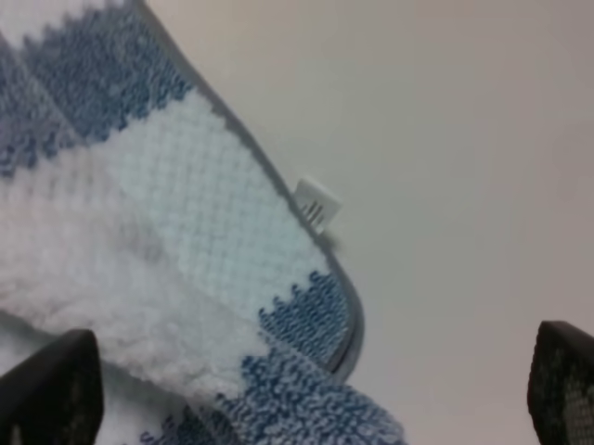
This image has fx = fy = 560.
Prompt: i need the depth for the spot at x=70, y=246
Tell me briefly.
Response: Looks like 5.7 inches.

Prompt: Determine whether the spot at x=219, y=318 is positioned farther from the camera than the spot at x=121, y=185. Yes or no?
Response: No.

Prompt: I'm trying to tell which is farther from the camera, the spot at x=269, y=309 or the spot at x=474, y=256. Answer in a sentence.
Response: The spot at x=474, y=256 is the more distant one.

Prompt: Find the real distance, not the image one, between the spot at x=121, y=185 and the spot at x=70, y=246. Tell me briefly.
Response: Roughly 2.6 inches in a straight line.

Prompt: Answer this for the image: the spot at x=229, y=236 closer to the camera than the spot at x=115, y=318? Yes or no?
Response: No.

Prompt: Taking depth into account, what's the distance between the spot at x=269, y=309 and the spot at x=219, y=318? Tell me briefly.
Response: About 2.9 inches apart.

